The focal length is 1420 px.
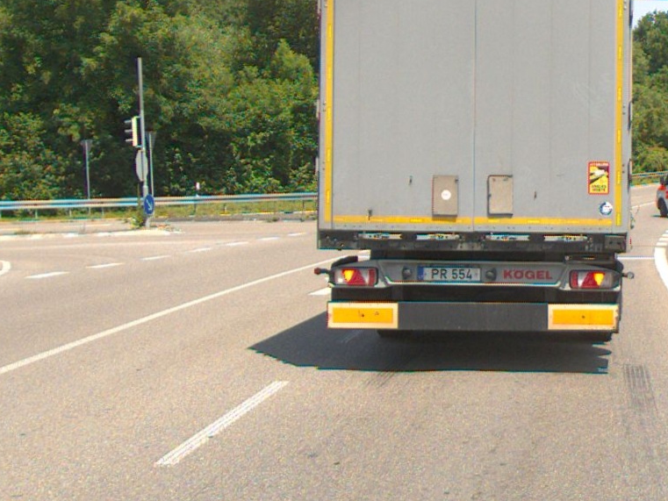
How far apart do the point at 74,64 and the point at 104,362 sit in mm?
52155

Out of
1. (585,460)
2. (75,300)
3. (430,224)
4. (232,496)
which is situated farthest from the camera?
(75,300)

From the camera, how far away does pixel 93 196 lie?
206ft

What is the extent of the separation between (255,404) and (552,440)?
2482 mm

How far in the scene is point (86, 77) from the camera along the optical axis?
61.3 meters

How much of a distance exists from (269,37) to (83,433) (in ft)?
217

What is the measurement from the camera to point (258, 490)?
7.34 meters

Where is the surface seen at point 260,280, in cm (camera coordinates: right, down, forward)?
(-117, 45, 2341)

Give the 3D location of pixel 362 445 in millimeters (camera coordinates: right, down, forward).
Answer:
(176, 1094, 8491)

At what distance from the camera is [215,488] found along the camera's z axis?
289 inches

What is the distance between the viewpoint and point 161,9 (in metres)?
63.7

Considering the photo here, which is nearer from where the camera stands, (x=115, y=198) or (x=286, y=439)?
(x=286, y=439)

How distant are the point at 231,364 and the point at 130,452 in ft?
13.2

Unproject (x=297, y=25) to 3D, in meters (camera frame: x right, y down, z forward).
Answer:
(-1.84, -10.89, 72.50)

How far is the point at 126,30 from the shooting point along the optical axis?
60169mm

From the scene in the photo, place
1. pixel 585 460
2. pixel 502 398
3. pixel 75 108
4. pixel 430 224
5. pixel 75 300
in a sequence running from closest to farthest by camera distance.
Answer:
pixel 585 460
pixel 502 398
pixel 430 224
pixel 75 300
pixel 75 108

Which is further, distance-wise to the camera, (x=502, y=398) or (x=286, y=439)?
(x=502, y=398)

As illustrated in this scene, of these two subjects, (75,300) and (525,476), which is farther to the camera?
(75,300)

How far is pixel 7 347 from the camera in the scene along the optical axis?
14043 millimetres

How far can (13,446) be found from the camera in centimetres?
881

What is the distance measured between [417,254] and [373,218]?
114 centimetres

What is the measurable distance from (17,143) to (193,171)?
7539mm

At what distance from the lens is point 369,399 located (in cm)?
1031
